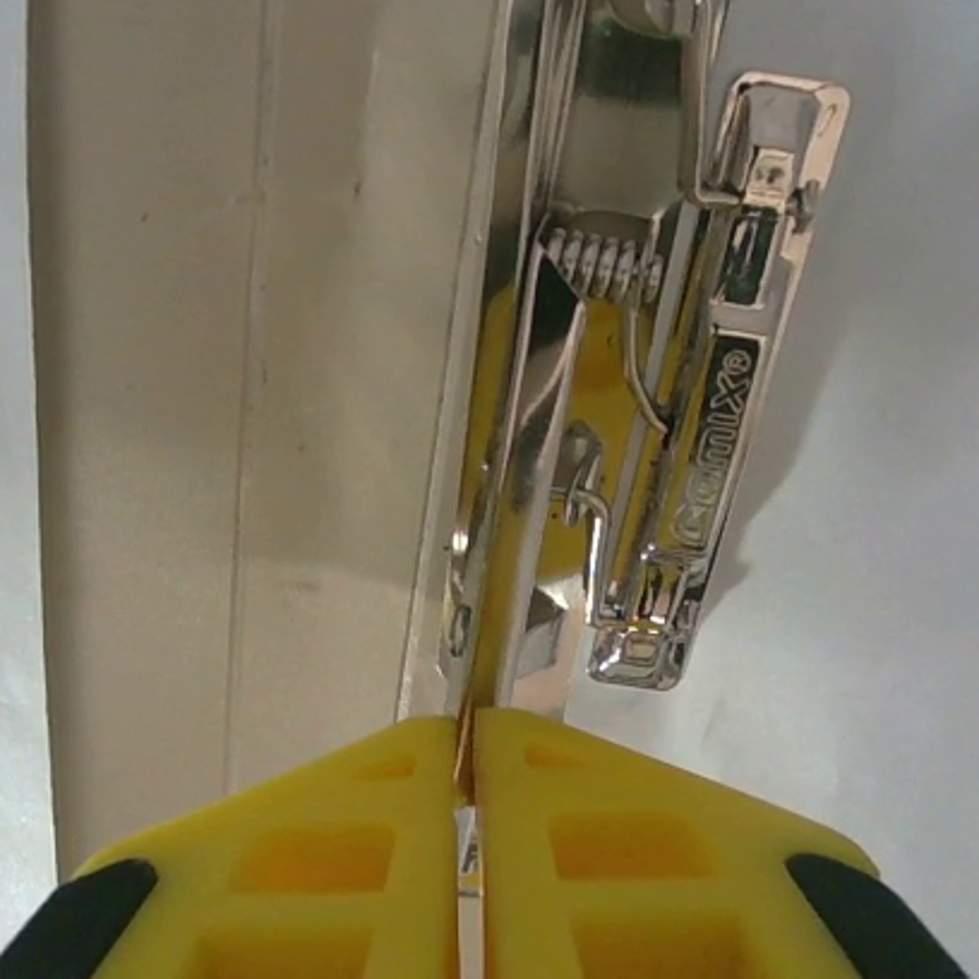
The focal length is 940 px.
Query: If the end effector should aim straight at the metal clip at pixel (699,380), what in-plane move is needed?
(A) right: 21 mm, up: 36 mm
(B) left: 21 mm, up: 36 mm
(C) left: 21 mm, down: 36 mm
(D) right: 21 mm, down: 36 mm
Result: (A)
Query: how much further forward from the fingertips to the metal clip at pixel (699,380)
Result: 12 mm
